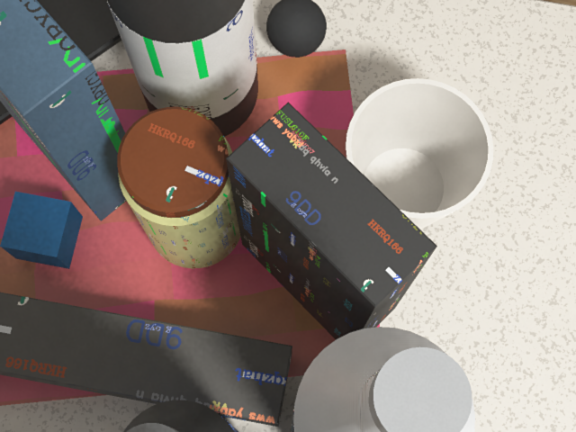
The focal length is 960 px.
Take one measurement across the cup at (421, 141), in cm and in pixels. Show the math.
Real size ≈ 8.3 cm
Opposite edges: (372, 93), (476, 194)
Size in the image = √((476 − 372)² + (194 − 93)²) = 145 px
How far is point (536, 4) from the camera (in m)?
0.657
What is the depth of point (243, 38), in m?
0.521
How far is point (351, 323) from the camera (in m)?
0.504
